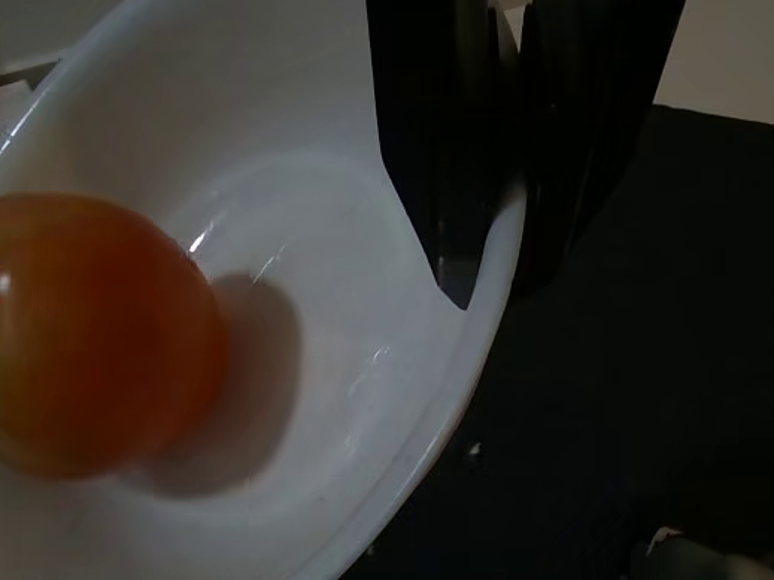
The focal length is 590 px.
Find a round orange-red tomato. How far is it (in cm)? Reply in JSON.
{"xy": [84, 351], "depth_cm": 11.2}
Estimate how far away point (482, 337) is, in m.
0.073
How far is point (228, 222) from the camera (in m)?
0.164
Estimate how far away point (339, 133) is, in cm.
14.7
